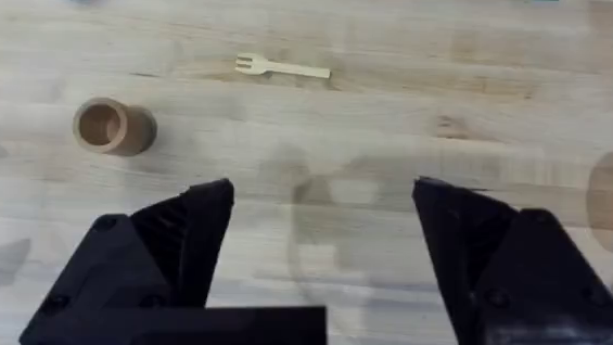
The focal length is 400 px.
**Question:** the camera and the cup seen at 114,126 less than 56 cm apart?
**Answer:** Yes.

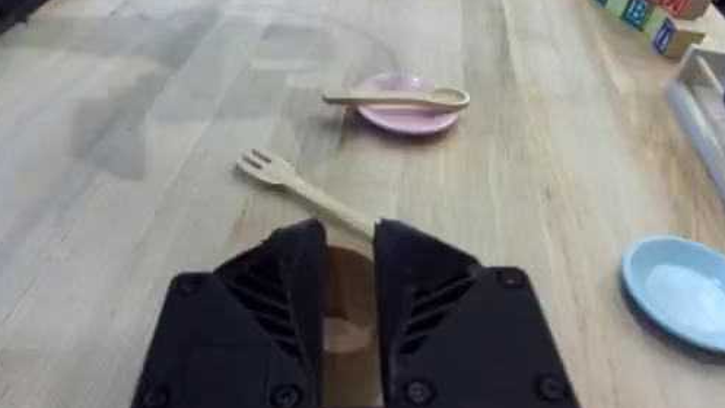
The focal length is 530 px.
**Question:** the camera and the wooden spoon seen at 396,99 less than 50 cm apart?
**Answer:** Yes.

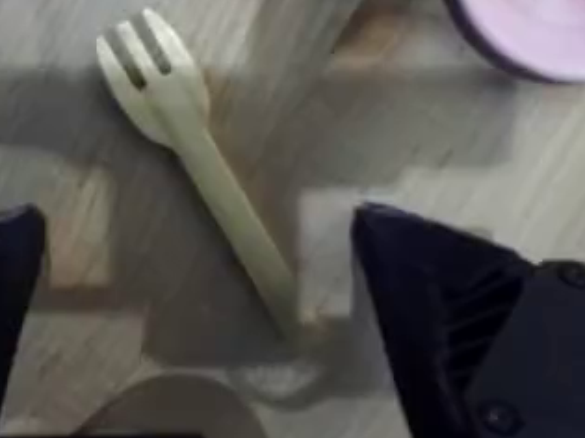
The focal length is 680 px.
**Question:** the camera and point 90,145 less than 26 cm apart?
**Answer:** Yes.

